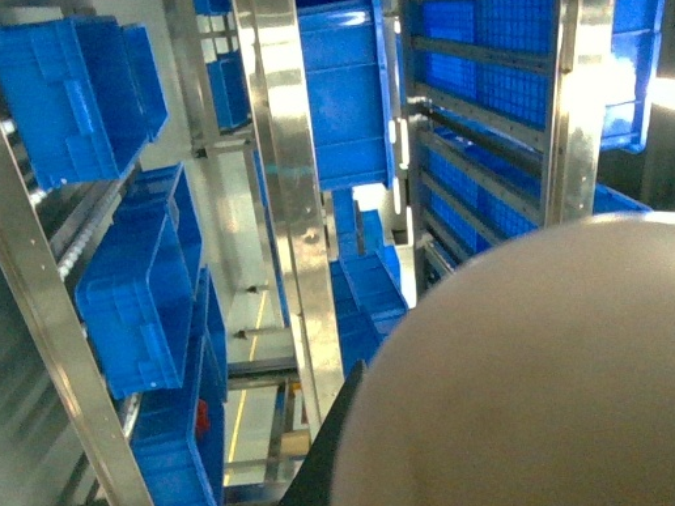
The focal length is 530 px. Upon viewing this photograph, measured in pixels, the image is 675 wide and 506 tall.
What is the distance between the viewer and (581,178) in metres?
0.967

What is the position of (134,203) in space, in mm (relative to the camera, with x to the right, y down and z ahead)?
(-644, -158, 1688)

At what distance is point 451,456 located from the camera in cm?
6.5

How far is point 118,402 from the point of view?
54.72 inches

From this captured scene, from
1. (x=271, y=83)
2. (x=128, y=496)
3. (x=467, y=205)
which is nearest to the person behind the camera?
(x=271, y=83)

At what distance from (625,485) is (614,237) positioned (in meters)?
0.035

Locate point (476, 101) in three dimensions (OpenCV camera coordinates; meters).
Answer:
(0.396, -0.433, 1.482)

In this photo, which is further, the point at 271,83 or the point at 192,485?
the point at 192,485

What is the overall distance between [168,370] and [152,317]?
0.158 metres

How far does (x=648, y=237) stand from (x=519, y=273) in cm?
1.8

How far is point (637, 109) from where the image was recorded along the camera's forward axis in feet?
3.485

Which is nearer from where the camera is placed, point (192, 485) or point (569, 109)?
point (569, 109)

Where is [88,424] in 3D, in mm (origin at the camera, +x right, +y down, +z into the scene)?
(-590, 407, 1260)

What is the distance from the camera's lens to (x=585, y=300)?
0.069 meters

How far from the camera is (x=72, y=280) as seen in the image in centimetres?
111.8

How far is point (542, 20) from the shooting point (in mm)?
1037

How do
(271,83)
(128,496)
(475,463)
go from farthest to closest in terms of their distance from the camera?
(128,496) > (271,83) > (475,463)

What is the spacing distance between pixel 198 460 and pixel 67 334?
510mm

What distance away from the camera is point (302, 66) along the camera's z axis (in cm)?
82.2

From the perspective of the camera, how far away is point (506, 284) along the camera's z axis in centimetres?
7.5

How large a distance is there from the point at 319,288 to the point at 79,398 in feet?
2.049

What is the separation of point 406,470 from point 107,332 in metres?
1.297

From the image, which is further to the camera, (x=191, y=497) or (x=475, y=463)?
(x=191, y=497)
